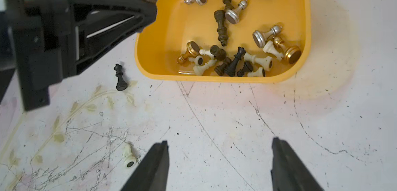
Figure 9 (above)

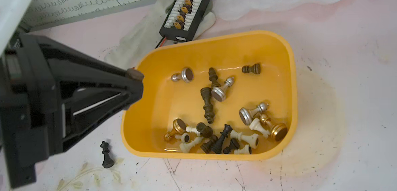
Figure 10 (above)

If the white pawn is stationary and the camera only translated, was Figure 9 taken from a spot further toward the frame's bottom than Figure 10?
Yes.
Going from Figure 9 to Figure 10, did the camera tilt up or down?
Up.
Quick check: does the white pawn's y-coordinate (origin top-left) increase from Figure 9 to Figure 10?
Yes.
